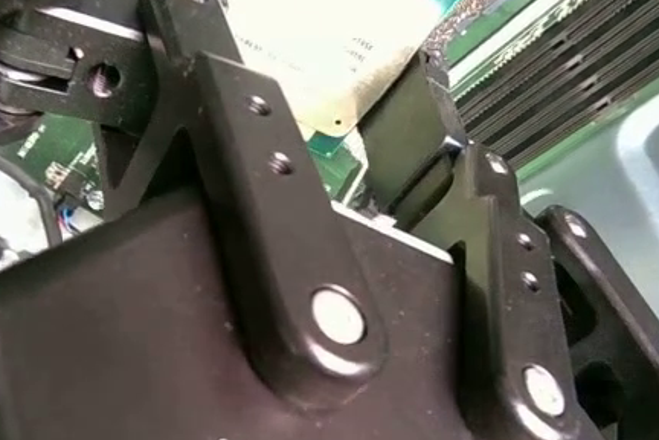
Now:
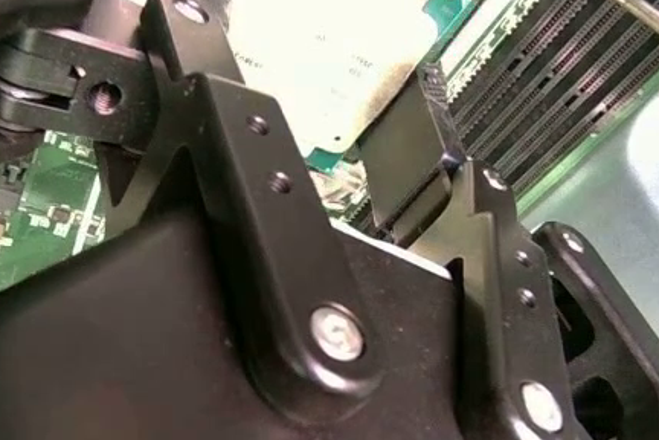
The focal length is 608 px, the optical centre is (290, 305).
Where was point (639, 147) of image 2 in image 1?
[627, 139]
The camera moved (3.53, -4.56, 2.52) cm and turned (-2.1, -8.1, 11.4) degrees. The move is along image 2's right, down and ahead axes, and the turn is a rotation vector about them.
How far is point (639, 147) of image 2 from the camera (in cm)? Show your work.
Match in image 1: (627, 139)
Lens distortion: small
With the camera's turn undone = (627, 139) rotated by (2.1, 8.1, -11.4) degrees = (707, 19)
Shift in y = 19 - 147 = -128 px
Pixels from centre = 19 - 305 = -286 px
Depth = (focal length * move down - pixels from centre * move ahead) / shift = (608 * (-4.56) - (-286) * 2.52) / (-128) = (-2772.48 - (-720.72)) / (-128) = -2051.76 / (-128) = 16.0 cm
